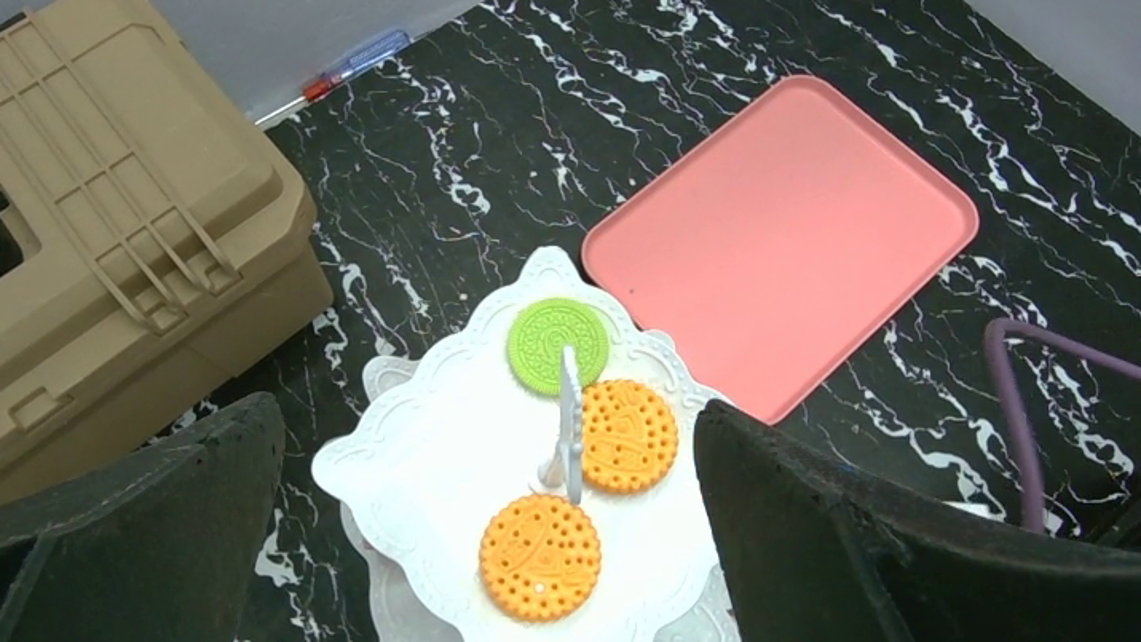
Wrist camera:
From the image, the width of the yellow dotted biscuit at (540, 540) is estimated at 5 cm.
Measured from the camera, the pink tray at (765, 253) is 60 cm away.
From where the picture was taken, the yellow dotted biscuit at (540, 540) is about 27 cm away.
